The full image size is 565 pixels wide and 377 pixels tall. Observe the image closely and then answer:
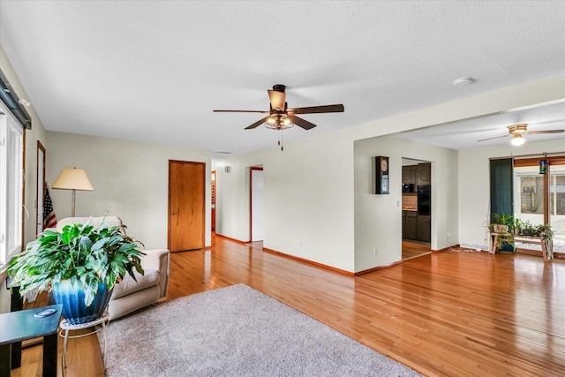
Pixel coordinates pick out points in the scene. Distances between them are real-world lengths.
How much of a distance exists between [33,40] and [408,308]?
170 inches

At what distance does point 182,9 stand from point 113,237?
4.75 ft

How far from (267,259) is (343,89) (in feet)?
12.5

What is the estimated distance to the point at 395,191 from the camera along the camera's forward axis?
17.3 feet

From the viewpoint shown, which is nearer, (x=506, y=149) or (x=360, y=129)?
(x=360, y=129)

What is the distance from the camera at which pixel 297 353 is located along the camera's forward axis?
7.55ft

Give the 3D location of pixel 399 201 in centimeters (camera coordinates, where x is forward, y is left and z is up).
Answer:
(532, -226, -26)

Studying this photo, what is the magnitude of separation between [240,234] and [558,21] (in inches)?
265

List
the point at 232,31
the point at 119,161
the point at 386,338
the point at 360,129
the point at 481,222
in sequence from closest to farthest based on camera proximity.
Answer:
the point at 232,31 → the point at 386,338 → the point at 360,129 → the point at 119,161 → the point at 481,222

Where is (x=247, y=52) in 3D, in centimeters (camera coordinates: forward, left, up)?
(218, 28, 108)

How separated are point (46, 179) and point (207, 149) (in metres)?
3.03

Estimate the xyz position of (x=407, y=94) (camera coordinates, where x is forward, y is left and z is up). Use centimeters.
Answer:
(306, -139, 104)

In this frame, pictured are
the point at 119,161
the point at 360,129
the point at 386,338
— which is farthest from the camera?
the point at 119,161

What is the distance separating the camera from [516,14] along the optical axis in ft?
5.64

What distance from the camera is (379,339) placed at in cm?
254

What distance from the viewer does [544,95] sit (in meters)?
2.62

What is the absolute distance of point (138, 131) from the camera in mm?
4898

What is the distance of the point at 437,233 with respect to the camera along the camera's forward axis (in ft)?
20.7

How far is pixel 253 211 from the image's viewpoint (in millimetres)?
7438

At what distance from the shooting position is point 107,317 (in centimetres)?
180

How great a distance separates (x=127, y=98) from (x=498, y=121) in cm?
520

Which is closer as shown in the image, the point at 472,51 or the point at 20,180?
the point at 472,51

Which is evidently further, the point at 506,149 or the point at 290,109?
the point at 506,149
